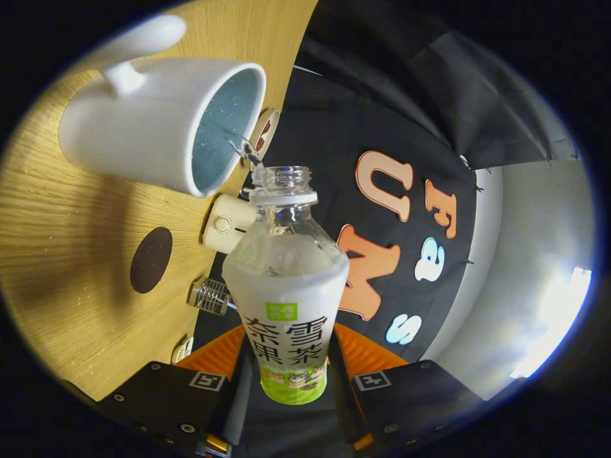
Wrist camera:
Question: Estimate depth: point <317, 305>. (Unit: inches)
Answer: 3.3

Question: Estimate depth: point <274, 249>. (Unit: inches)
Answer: 3.4

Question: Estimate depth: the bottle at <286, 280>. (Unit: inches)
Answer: 3.0

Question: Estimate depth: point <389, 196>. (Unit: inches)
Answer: 32.6

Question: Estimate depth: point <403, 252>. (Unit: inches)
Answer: 32.6

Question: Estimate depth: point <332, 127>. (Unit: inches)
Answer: 30.8

